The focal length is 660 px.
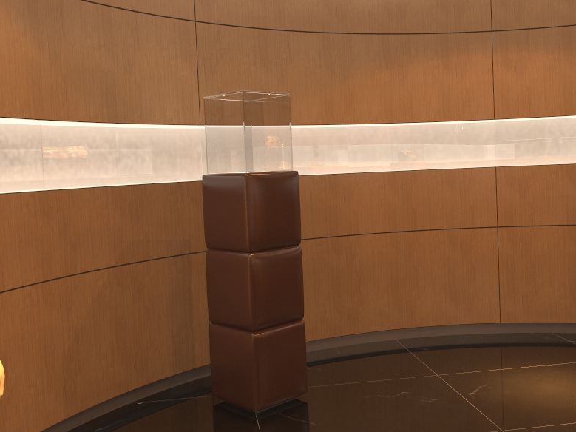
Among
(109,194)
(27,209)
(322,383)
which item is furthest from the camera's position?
(322,383)

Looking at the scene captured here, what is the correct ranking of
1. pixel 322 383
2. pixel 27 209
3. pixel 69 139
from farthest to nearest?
1. pixel 322 383
2. pixel 69 139
3. pixel 27 209

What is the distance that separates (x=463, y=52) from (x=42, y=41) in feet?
11.2

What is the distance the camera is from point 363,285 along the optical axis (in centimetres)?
552

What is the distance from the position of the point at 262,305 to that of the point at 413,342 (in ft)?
6.57

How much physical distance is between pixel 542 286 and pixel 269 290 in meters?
2.75

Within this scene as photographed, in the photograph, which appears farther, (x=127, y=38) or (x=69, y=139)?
(x=127, y=38)

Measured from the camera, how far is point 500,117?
5.54m

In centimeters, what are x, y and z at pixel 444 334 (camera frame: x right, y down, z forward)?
(136, 103, 574)

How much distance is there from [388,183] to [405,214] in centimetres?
31

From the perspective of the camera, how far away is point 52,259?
381cm

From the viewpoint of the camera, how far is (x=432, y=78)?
5.51 meters

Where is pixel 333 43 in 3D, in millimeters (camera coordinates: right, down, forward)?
(374, -1410, 5299)

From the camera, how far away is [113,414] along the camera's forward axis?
4.23 meters

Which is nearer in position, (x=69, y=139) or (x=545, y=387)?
(x=69, y=139)

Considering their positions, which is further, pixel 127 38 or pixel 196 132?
pixel 196 132

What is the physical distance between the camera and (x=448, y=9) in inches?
215

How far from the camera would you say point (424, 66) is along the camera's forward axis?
18.0 feet

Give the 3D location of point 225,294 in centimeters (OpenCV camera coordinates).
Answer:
(-39, 50, 416)

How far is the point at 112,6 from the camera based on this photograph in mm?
4176

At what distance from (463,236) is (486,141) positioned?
32.7 inches

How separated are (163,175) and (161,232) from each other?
1.29ft

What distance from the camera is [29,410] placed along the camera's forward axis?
366cm
